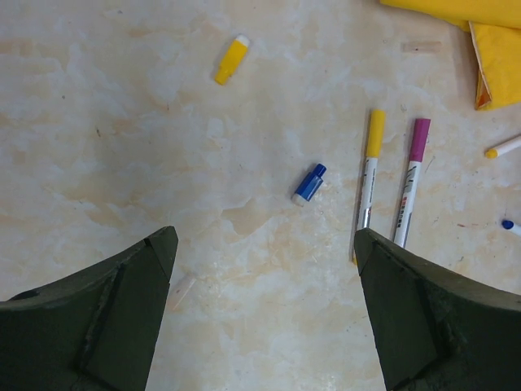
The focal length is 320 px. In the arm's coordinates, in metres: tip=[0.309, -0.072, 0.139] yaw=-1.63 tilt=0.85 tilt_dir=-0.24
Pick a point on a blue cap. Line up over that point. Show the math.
Blue cap: at (312, 182)
Where the gripper would land: (240, 213)
Gap right in the image ≈ 0.060 m
Gap up in the image ≈ 0.025 m
Image right, in the arm's axes = (cos(yaw), sin(yaw)) = (cos(-1.63), sin(-1.63)) = (-0.059, -0.998)
Image up, in the arm's axes = (-sin(yaw), cos(yaw)) = (0.998, -0.059)
Move = gap right * image right + gap up * image up = 0.060 * (-0.059, -0.998) + 0.025 * (0.998, -0.059) = (0.021, -0.061) m
Goal = tip + move = (0.309, -0.072) + (0.021, -0.061) = (0.330, -0.133) m
Distance to move = sqrt(0.021^2 + (-0.061)^2) = 0.065 m
Lined up already (within 0.02 m)? 0.065 >= 0.02, so no
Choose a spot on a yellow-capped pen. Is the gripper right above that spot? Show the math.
Yellow-capped pen: at (377, 125)
Where the gripper would land: (240, 213)
Gap right in the image ≈ 0.121 m
Gap up in the image ≈ 0.074 m
Image right, in the arm's axes = (cos(yaw), sin(yaw)) = (cos(-1.63), sin(-1.63)) = (-0.059, -0.998)
Image up, in the arm's axes = (-sin(yaw), cos(yaw)) = (0.998, -0.059)
Move = gap right * image right + gap up * image up = 0.121 * (-0.059, -0.998) + 0.074 * (0.998, -0.059) = (0.067, -0.125) m
Goal = tip + move = (0.309, -0.072) + (0.067, -0.125) = (0.376, -0.197) m
Distance to move = sqrt(0.067^2 + (-0.125)^2) = 0.142 m
Lined up (within 0.02 m)? 0.142 >= 0.02, so no
